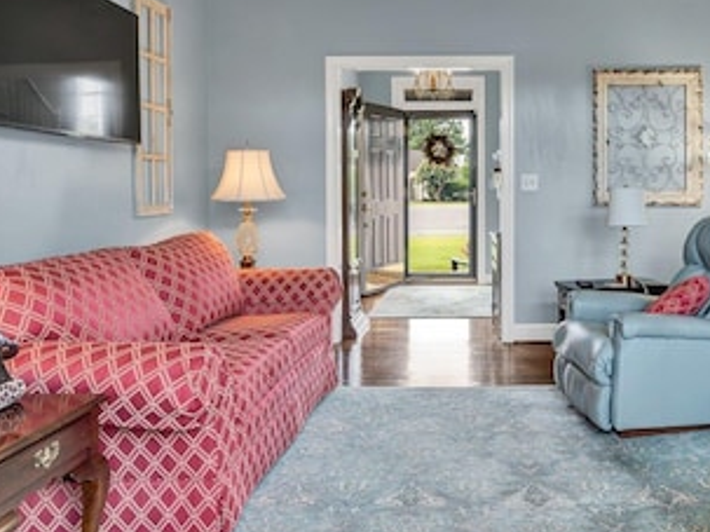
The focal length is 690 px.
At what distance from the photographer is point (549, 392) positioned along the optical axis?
12.6 feet

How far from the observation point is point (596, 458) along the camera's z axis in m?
2.96

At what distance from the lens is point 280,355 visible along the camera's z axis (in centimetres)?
309

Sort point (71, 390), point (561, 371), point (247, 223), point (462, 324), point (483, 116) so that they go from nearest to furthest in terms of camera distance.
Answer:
point (71, 390) < point (561, 371) < point (247, 223) < point (462, 324) < point (483, 116)

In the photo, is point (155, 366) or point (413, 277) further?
point (413, 277)

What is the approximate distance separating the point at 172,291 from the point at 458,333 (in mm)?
2653

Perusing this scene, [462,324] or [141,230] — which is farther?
[462,324]

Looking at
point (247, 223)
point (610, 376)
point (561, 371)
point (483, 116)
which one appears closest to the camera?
point (610, 376)

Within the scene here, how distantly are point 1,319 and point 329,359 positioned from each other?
184cm

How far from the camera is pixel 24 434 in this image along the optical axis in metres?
1.85

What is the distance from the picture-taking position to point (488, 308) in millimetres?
6470

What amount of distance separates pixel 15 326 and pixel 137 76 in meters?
1.89

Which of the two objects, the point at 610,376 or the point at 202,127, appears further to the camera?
the point at 202,127

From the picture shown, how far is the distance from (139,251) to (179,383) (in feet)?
4.61

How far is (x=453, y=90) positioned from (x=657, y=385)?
5.43 m

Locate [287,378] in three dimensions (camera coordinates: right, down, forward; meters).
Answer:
(-0.27, 0.48, 3.20)

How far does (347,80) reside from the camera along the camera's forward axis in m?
7.00

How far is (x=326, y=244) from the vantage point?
5111 millimetres

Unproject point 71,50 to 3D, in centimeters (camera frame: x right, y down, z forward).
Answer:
(-125, -99, 332)

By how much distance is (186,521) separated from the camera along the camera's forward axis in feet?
8.25

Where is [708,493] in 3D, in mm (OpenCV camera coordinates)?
(1367, 876, 2563)

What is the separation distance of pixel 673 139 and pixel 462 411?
2.55 metres

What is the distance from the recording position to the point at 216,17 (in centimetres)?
506
